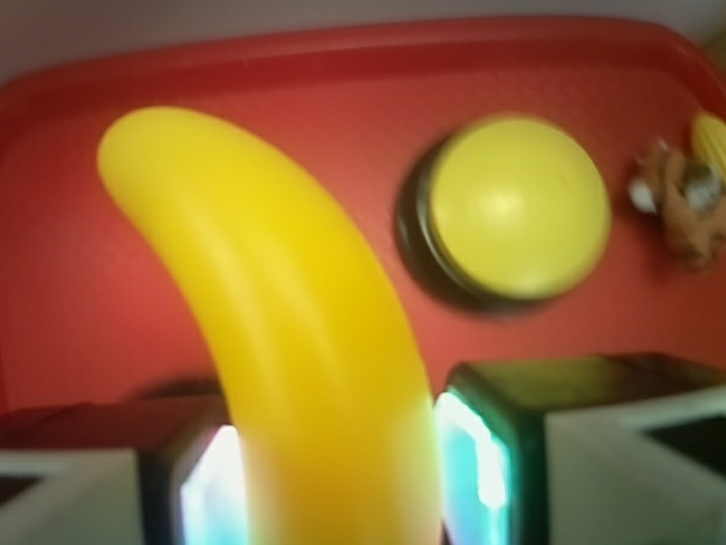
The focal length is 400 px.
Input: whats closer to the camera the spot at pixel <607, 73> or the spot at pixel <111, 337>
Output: The spot at pixel <111, 337>
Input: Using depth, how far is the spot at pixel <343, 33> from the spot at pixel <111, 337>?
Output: 17.1 centimeters
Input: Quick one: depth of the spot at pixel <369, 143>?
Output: 18.5 centimeters
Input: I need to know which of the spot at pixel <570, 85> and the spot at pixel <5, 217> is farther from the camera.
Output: The spot at pixel <570, 85>
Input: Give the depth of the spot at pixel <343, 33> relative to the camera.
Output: 17.1 centimeters
